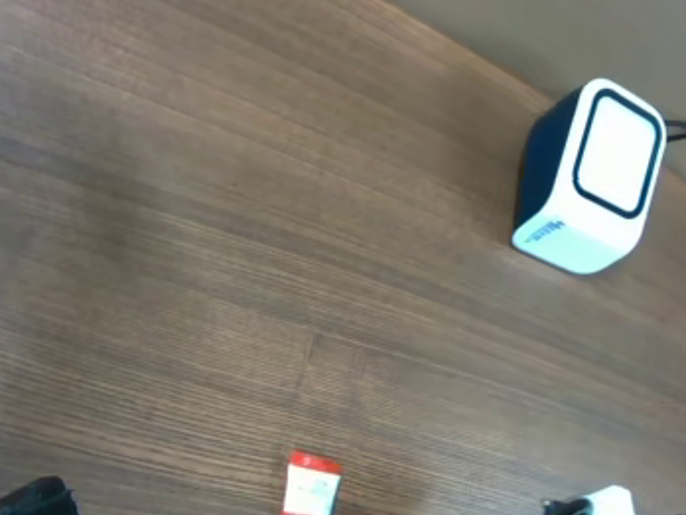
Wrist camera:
[INFO] the spot at column 255, row 360 z-depth (inches): 15
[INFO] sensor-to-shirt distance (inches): Not found.
